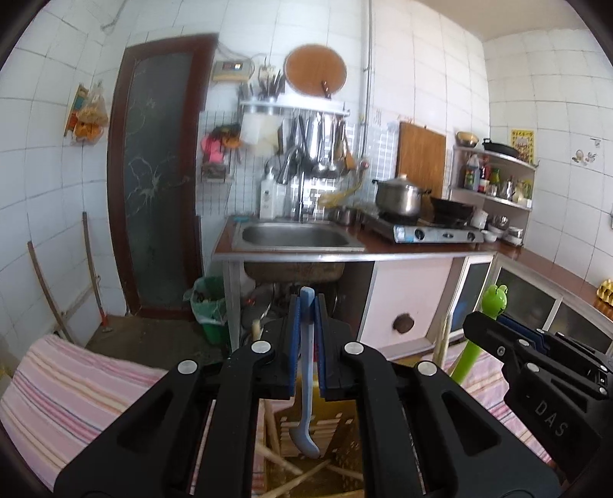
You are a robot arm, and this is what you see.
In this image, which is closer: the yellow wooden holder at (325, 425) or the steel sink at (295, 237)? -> the yellow wooden holder
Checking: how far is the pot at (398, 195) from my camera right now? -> around 1039 mm
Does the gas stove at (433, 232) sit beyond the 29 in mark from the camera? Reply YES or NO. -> YES
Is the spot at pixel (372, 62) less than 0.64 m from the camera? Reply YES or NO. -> NO
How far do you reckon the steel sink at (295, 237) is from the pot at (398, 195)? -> around 522 mm
